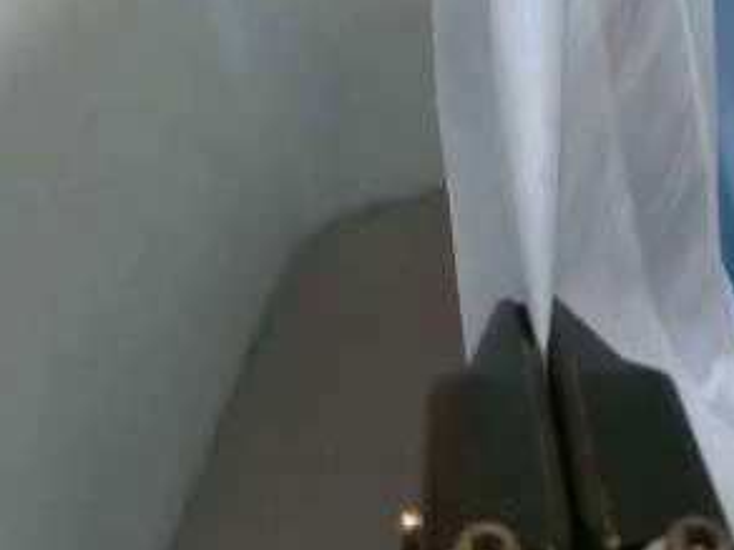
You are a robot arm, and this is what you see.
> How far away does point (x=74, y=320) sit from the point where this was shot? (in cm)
70.5 centimeters from the camera.
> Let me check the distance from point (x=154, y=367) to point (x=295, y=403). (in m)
It comes to 0.139 meters.
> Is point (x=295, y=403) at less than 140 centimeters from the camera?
yes
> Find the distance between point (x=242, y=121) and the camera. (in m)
It's roughly 0.934 meters from the lens.
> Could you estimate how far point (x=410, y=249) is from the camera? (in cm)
I'd estimate 91.8 centimeters.
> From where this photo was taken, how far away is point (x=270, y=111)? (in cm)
Its depth is about 94.9 centimeters.
